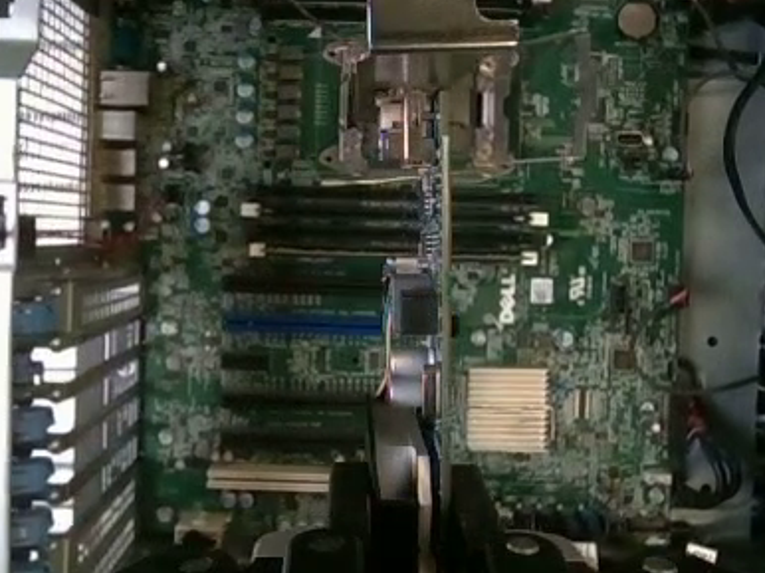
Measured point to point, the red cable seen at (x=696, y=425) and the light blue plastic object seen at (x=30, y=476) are 33 cm apart.
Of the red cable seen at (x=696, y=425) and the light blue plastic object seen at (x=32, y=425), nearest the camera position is the light blue plastic object.
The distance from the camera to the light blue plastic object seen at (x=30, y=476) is 29 cm.
